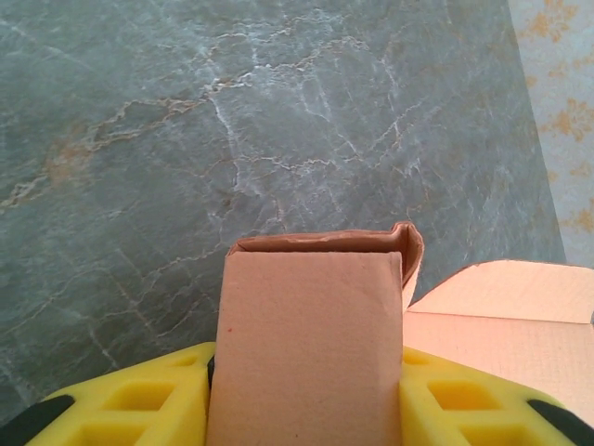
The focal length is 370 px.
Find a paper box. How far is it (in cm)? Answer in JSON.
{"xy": [310, 334], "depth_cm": 7.3}
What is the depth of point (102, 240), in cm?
11.6
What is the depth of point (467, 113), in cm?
33.3
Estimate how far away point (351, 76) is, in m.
0.219
